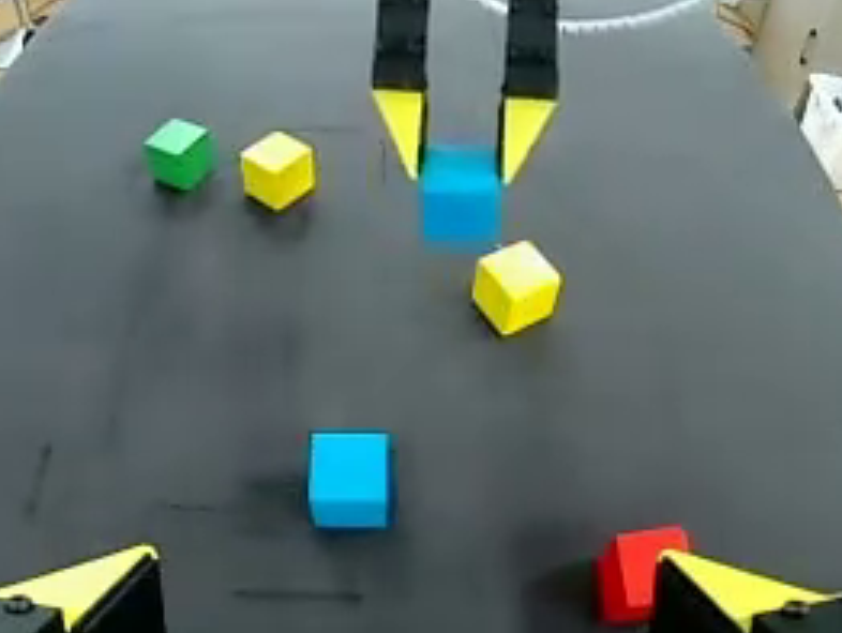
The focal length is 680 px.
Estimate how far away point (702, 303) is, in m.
0.358
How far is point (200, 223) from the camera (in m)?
0.385
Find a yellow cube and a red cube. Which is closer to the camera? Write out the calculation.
Yellow cube: at (512, 281), depth ≈ 32.3 cm
Red cube: at (634, 554), depth ≈ 23.8 cm
Depths: 23.8 < 32.3
Closer to the camera: red cube
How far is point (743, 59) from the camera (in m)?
0.546
